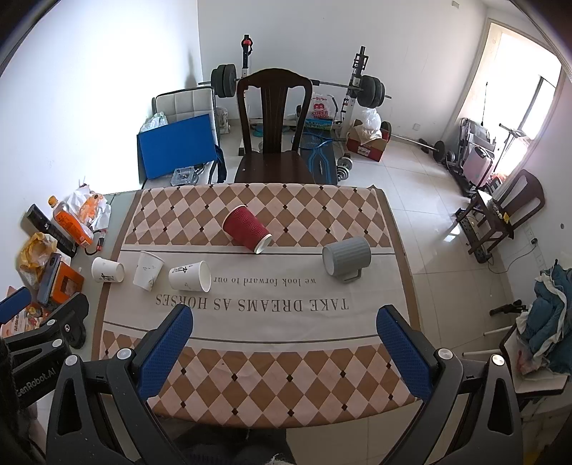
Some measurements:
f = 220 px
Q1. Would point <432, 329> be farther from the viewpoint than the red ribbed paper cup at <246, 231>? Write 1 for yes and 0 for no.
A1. 1

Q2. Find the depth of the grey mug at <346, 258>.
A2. Estimated at 0.501 m.

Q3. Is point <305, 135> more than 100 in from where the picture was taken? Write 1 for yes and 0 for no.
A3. 0

